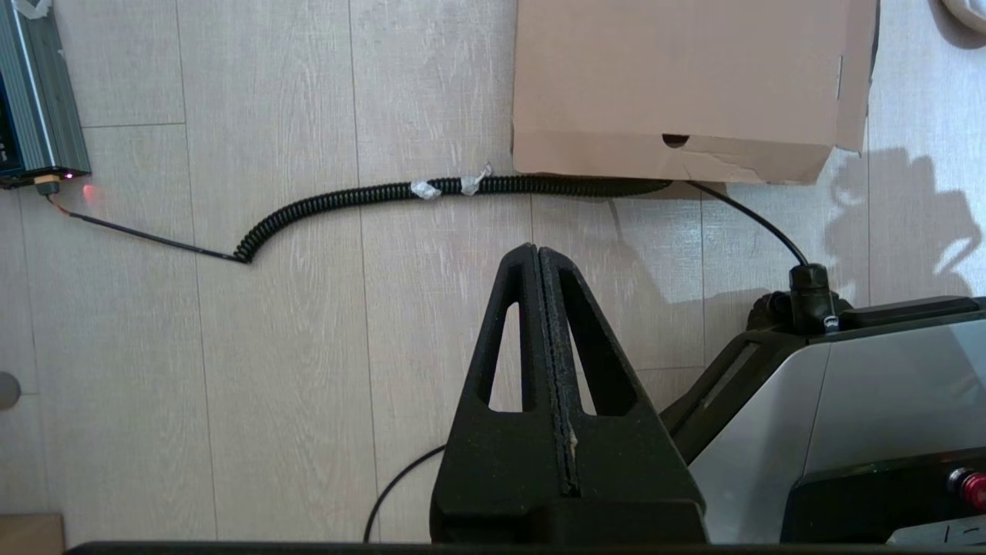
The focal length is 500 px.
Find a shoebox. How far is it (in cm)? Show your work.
Pixel: (678, 77)
Opposite edges: (514, 92), (868, 92)
Size in pixels = 868 - 514 = 354 px
Real size ~ 35.1 cm
Depth = focal length * real size / size in pixels = 500 * 35.1 / 354 = 49.6 cm
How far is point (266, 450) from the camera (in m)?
0.63
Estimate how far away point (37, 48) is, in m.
0.55
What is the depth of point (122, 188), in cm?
60.5
